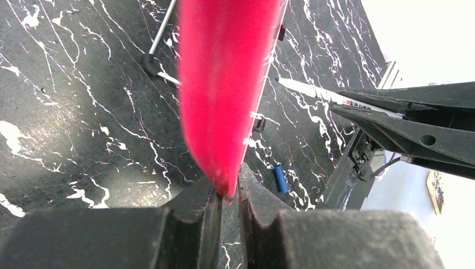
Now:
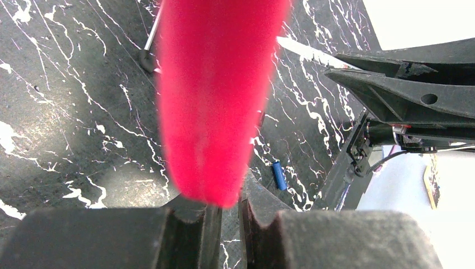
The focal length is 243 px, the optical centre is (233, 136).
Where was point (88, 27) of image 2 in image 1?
[93, 31]
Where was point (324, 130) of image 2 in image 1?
[325, 134]
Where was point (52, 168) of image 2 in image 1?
[57, 169]
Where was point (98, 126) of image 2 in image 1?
[102, 128]
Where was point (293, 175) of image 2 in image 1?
[295, 178]
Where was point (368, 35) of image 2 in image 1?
[369, 40]
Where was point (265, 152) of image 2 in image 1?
[266, 155]
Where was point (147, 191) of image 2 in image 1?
[149, 193]
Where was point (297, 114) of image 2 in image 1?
[298, 117]
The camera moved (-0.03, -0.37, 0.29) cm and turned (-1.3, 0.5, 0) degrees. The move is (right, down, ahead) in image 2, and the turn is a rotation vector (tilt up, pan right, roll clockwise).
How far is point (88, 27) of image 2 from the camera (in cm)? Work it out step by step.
Same point in image 1: (93, 31)
Lens distortion: small
Corrected for the turn = (93, 31) rotated by (1.3, -0.5, 0) degrees = (89, 24)
Parallax in y = 24 - 27 = -3 px, too small to triangulate
Depth: about 22.6 cm
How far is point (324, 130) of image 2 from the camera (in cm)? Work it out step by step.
Same point in image 1: (325, 134)
Lens distortion: small
Corrected for the turn = (325, 134) rotated by (1.3, -0.5, 0) degrees = (323, 128)
Parallax in y = 128 - 130 = -2 px, too small to triangulate
Depth: about 45.4 cm
